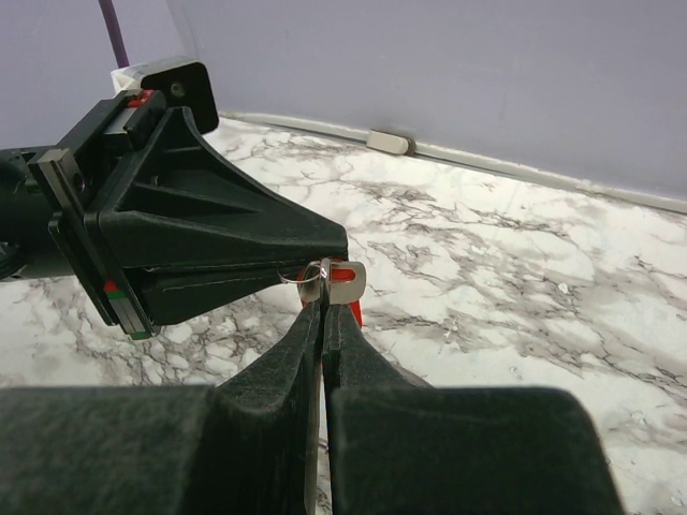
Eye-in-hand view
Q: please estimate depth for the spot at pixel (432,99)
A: 20.8 inches or so.
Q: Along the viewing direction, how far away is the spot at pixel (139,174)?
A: Close to 6.1 inches.
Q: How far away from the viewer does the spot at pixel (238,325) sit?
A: Roughly 15.5 inches.
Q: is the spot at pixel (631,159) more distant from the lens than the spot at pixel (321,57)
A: no
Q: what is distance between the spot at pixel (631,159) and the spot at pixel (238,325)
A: Roughly 17.5 inches.
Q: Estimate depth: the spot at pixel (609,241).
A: It's about 16.3 inches away.
